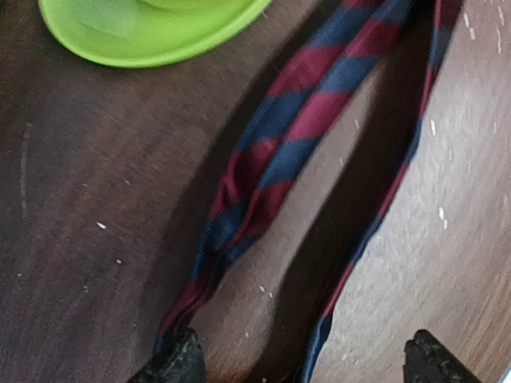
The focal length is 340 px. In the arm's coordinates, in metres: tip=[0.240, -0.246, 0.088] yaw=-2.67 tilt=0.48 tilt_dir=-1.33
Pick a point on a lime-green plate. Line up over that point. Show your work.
Lime-green plate: at (95, 17)
Spot straight below the gripper: (285, 277)
Gap right in the picture ≈ -0.111 m
Gap up in the picture ≈ 0.141 m
Picture right, in the arm's axes = (cos(yaw), sin(yaw)) = (cos(-2.67), sin(-2.67)) = (-0.891, -0.454)
Picture up, in the arm's axes = (-sin(yaw), cos(yaw)) = (0.454, -0.891)
Move = gap right × picture right + gap up × picture up = -0.111 × (-0.891, -0.454) + 0.141 × (0.454, -0.891) = (0.163, -0.075) m
Target = tip + move = (0.240, -0.246) + (0.163, -0.075) = (0.403, -0.321) m
Distance to move = √(0.163² + (-0.075)²) = 0.179 m
Already lined up (within 0.02 m)? 0.179 ≥ 0.02, so no
